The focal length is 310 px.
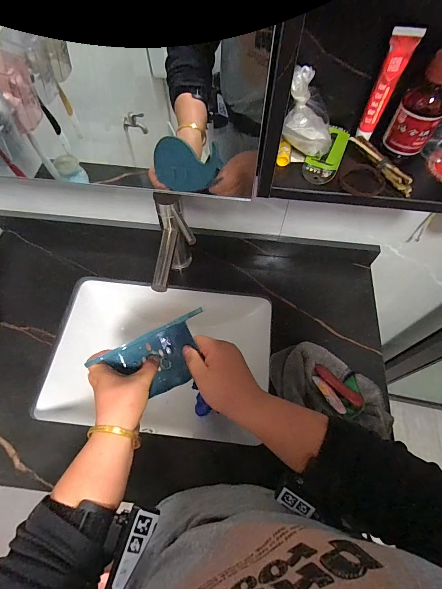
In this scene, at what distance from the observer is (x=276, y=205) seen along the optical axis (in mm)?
551

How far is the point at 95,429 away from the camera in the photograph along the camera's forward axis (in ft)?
1.113

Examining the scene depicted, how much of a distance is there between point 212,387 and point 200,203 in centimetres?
35.0

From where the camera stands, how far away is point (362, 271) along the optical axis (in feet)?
2.039

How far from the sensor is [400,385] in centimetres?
145.6

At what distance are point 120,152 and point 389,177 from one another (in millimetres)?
1143

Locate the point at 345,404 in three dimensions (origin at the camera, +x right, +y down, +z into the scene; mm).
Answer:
(194, 171, 484)

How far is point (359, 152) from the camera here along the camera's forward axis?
1.213 feet

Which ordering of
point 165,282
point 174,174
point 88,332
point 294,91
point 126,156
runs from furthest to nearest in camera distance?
point 126,156 > point 88,332 > point 174,174 > point 165,282 > point 294,91

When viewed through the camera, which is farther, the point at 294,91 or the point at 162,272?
the point at 162,272

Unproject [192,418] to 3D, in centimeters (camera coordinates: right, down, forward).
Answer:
(-5.4, 23.3, 58.4)

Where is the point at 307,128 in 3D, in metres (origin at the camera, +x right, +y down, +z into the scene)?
(0.092, -0.177, 0.332)

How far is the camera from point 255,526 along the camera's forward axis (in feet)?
0.848

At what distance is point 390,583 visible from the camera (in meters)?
0.165

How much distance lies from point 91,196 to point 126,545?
22.50 inches

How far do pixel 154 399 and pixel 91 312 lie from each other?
0.725ft

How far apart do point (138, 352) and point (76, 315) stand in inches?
10.80

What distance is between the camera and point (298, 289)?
2.170 feet

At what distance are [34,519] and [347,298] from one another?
570mm

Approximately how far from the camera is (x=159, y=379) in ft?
1.371

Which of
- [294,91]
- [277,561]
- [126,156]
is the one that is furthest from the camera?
[126,156]

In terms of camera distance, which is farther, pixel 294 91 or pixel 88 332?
pixel 88 332

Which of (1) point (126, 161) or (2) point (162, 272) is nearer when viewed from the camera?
(2) point (162, 272)
